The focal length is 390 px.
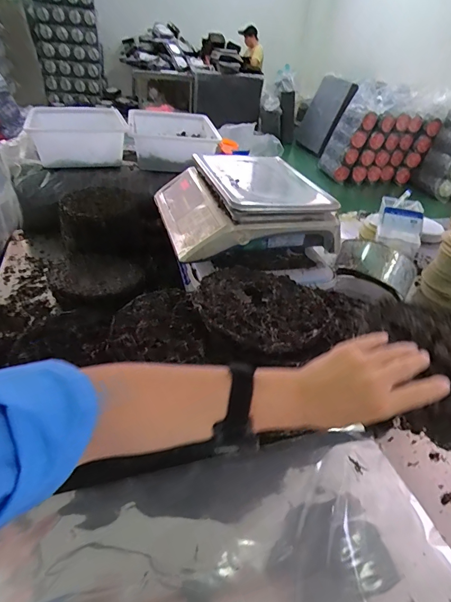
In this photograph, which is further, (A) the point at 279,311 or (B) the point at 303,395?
(A) the point at 279,311

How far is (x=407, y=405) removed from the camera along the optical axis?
1.171 ft

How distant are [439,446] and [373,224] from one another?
84.2cm

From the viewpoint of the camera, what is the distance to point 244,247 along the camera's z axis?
76.8 centimetres

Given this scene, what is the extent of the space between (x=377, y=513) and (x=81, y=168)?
1056 millimetres

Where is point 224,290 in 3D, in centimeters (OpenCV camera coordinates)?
(-0.2, -1.6, 58.7)

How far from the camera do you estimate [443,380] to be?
37.9 centimetres

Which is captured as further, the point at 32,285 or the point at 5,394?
the point at 32,285

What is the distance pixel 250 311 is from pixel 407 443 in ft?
1.201

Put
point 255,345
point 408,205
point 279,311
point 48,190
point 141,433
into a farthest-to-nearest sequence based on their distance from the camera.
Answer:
point 408,205, point 48,190, point 279,311, point 255,345, point 141,433

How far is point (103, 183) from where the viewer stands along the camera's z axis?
1.099 metres

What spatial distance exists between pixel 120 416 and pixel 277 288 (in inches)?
14.30

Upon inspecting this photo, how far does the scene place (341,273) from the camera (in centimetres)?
96.0

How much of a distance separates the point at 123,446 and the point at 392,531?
420 millimetres

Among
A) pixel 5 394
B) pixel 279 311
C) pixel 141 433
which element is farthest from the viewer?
pixel 279 311

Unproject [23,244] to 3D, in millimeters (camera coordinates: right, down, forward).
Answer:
(-539, -150, 1024)

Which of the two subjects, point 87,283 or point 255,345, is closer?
point 255,345

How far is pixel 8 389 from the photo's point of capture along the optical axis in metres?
0.254

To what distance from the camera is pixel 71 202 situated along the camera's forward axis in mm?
969

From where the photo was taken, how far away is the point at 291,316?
55.6cm

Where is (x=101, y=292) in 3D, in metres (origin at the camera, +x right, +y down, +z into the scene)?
(-0.256, -0.018, 0.796)

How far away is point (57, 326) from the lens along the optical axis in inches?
22.40

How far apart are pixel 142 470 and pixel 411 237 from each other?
1043mm
